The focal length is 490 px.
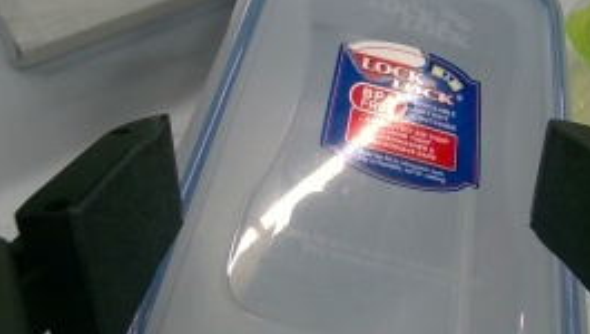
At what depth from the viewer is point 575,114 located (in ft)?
0.85

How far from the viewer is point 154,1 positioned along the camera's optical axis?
0.23m

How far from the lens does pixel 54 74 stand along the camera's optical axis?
21.9 centimetres

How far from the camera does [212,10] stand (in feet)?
0.82

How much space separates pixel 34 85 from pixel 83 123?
0.03 metres

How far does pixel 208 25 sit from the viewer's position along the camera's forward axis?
0.802 feet

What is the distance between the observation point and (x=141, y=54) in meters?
0.23

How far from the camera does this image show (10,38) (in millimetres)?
213

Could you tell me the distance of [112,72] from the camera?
0.22 metres

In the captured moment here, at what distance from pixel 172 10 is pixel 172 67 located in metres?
0.03

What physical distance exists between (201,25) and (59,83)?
0.07 meters

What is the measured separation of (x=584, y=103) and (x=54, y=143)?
10.59 inches

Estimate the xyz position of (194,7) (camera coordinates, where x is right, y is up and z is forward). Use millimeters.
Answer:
(-50, 81, 247)

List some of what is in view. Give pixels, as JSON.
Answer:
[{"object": "box", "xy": [377, 168]}]

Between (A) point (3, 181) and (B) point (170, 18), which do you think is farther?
(B) point (170, 18)

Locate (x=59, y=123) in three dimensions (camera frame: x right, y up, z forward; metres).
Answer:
(-0.099, 0.018, 0.209)
